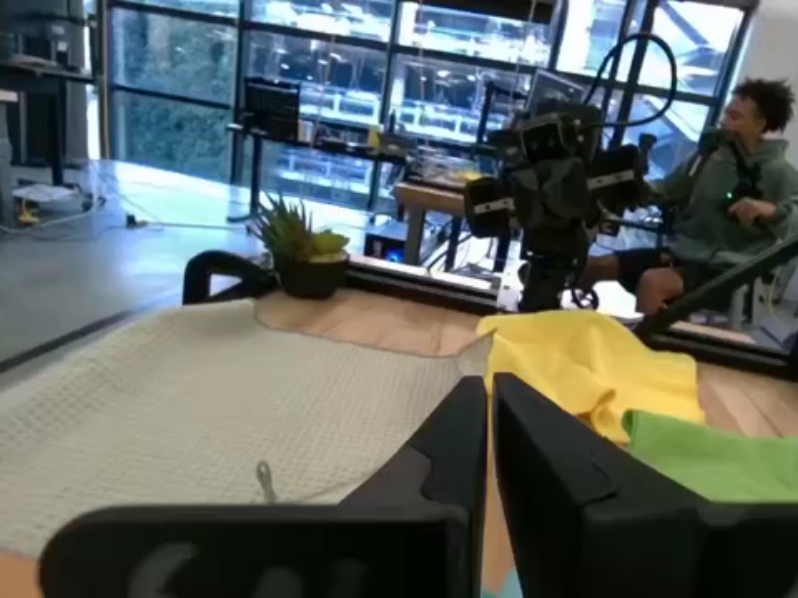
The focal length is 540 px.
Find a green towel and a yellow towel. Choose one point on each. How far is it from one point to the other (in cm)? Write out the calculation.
Green towel: pixel (735, 467), depth ≈ 47.1 cm
Yellow towel: pixel (572, 351), depth ≈ 67.0 cm
Difference across the image ≈ 12.7 cm
Depth difference = 67.0 − 47.1 = 19.9 cm
Straight-line distance = √(difference across the image² + depth difference²) = √(12.7² + 19.9²) = 23.6 cm
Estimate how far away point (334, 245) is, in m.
0.732
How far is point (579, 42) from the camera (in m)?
3.937
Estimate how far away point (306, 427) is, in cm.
42.8
